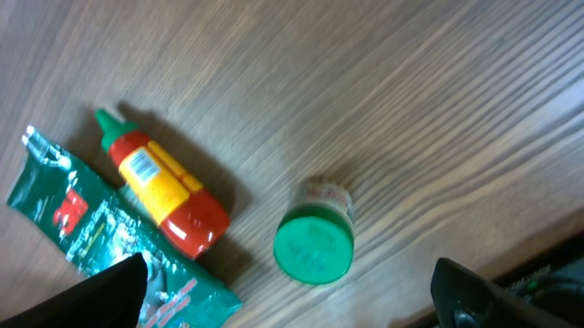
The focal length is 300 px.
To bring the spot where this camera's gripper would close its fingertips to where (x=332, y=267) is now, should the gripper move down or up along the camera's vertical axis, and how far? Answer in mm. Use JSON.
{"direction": "down", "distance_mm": 50}

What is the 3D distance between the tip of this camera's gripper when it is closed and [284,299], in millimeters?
303

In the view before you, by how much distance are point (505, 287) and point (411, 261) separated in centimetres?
9.3

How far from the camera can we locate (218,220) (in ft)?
0.978

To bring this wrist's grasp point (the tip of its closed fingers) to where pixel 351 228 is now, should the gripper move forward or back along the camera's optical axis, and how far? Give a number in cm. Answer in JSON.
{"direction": "forward", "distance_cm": 15.7}

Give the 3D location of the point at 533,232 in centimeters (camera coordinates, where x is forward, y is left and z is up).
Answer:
(28.0, -23.3, -6.7)

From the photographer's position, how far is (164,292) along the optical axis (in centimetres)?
33.1

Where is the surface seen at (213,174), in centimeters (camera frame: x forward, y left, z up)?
(33.0, 8.5, -1.3)

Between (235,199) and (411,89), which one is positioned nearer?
(411,89)

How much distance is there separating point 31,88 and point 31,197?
129 mm

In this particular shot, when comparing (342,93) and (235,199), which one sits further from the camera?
(235,199)

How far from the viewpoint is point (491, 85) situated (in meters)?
0.248

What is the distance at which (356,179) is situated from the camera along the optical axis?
0.299 meters

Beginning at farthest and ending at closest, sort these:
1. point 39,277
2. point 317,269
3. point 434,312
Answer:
point 39,277
point 434,312
point 317,269

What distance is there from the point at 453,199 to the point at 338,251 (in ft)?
0.445

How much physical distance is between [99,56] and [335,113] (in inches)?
10.17

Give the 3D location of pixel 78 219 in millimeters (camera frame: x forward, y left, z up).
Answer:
(334, 241, -64)

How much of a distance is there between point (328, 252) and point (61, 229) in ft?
1.055

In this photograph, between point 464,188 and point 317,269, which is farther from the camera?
point 464,188

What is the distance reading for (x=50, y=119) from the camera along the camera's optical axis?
1.160 ft

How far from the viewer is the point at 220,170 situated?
1.072 ft

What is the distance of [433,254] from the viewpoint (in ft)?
1.010

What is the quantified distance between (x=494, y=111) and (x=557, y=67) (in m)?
0.053

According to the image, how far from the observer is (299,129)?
0.294 meters

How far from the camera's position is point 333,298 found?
35.1 cm

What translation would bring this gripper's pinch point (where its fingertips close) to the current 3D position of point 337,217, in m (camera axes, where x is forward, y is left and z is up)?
(0.144, -0.039, -0.009)

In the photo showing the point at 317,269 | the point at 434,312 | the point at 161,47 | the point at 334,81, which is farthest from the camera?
the point at 434,312
